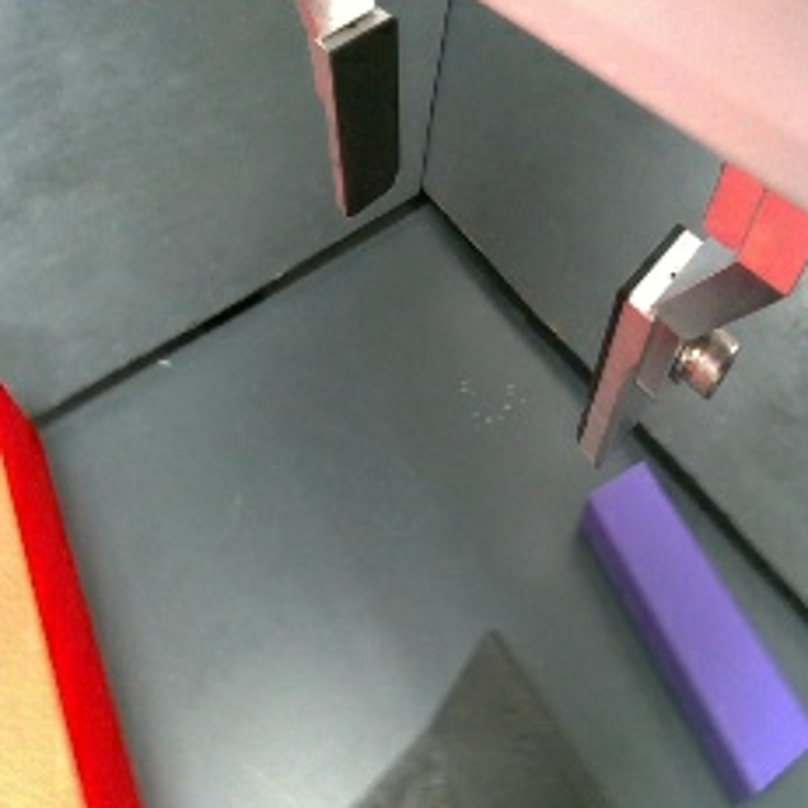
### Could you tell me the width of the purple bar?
Just about 3.7 centimeters.

